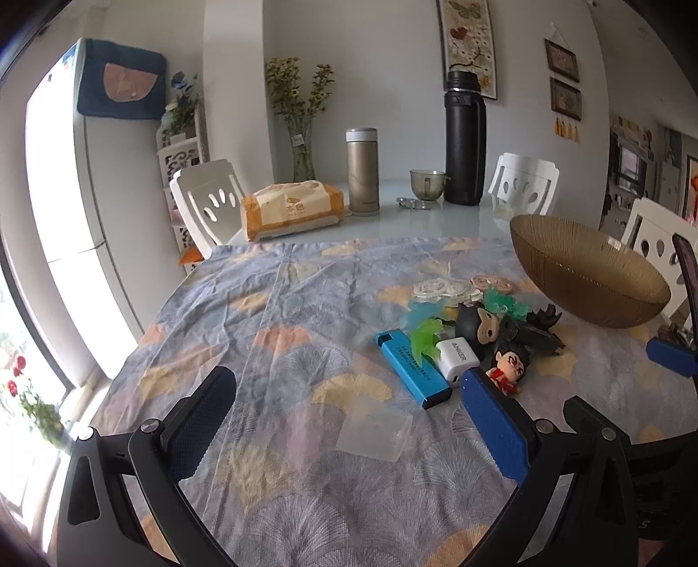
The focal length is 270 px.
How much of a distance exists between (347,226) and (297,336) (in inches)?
12.80

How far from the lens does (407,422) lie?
0.531 ft

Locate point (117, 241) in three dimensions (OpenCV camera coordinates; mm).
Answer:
(-813, -178, 683)

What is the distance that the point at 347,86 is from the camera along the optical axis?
2.703 feet

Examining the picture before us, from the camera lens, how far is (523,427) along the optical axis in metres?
0.062

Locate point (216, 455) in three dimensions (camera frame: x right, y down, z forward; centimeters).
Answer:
(-8.6, 10.9, 13.9)

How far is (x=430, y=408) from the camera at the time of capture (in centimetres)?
17.0

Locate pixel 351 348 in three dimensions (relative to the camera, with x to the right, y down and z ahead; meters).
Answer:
(0.005, 0.049, 0.227)

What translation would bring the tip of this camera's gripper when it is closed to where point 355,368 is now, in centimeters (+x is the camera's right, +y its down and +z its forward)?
(0.8, 2.7, 7.7)

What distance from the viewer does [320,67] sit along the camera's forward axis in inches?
29.50

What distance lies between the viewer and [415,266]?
1.160ft

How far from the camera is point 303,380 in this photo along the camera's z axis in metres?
0.197

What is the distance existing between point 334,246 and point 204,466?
35.3cm

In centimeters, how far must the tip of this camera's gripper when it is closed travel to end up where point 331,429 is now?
6.5

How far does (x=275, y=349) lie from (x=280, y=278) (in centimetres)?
13.1

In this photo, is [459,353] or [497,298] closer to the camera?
[459,353]

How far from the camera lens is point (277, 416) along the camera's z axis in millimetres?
169

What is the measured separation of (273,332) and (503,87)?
1355mm

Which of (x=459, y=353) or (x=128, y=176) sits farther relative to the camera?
(x=128, y=176)

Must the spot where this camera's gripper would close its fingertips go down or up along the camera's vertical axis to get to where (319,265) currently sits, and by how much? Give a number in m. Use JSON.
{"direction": "up", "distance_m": 0.070}

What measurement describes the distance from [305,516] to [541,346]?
22.1 centimetres

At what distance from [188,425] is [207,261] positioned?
1.301 feet

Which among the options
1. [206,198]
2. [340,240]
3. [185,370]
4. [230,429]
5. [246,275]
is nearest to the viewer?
[230,429]

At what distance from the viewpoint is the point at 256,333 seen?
0.248 metres

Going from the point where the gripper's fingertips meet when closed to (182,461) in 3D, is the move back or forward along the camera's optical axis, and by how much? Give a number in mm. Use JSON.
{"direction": "back", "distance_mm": 72}

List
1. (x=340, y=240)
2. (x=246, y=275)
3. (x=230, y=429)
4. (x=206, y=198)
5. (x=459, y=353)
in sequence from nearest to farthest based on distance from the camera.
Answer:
(x=230, y=429) → (x=459, y=353) → (x=246, y=275) → (x=340, y=240) → (x=206, y=198)

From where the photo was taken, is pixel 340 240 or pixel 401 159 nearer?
pixel 340 240
